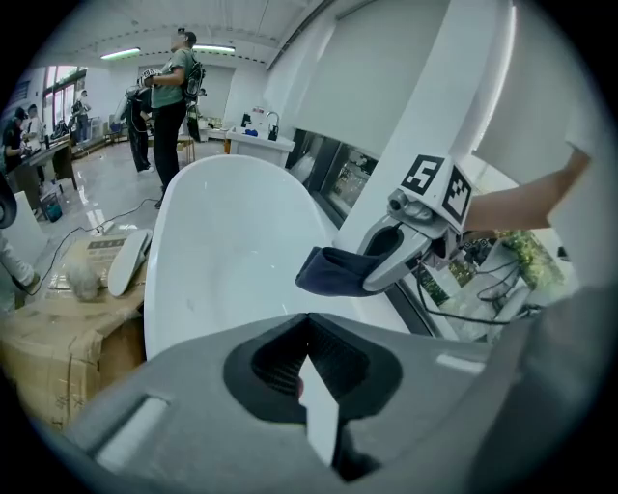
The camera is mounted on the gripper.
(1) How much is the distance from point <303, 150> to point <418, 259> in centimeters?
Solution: 178.4
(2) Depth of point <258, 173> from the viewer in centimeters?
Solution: 82.1
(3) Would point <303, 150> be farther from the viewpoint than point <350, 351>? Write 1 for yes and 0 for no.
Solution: 1
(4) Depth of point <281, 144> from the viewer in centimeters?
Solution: 96.1
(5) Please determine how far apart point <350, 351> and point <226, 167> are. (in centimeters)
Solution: 95.8
